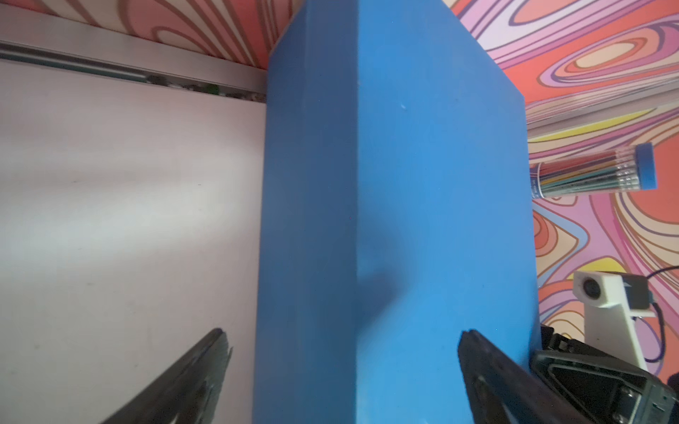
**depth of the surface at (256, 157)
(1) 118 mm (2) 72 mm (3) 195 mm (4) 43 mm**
(3)

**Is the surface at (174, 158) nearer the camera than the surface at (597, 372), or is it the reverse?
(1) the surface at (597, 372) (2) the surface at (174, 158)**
(2)

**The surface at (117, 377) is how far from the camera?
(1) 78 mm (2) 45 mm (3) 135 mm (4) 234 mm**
(3)

